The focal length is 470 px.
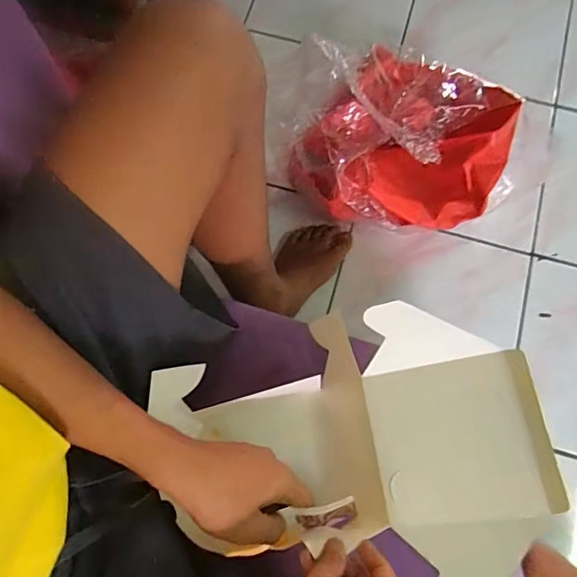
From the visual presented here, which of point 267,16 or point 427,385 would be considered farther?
point 267,16

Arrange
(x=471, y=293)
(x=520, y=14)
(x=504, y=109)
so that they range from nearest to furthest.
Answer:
(x=504, y=109) → (x=471, y=293) → (x=520, y=14)

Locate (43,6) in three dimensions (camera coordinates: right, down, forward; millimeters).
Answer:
(-415, -478, 793)

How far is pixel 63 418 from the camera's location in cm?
31.1

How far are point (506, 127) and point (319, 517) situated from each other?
0.56m

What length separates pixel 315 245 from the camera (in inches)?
29.78

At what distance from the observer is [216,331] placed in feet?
1.47

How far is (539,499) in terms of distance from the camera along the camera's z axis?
0.34 meters

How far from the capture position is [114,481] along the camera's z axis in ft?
1.21

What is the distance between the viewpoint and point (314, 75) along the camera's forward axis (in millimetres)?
695

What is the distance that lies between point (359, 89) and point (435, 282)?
0.33 meters

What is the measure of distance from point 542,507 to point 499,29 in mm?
872

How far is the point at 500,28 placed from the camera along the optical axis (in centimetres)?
88.1

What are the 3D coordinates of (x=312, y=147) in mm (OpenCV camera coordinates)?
(36, -213, 704)

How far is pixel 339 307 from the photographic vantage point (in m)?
0.80

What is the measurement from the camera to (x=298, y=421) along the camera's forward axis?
1.546 ft

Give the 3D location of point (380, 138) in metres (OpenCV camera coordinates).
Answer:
(0.133, -0.218, 0.679)

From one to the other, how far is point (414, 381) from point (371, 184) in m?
0.32

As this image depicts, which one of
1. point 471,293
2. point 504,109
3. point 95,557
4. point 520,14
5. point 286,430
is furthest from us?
point 520,14

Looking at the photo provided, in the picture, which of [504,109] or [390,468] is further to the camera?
[504,109]

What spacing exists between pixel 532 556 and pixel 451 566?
0.38 m

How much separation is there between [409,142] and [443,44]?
1.109 feet

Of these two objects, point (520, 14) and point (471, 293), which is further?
point (520, 14)
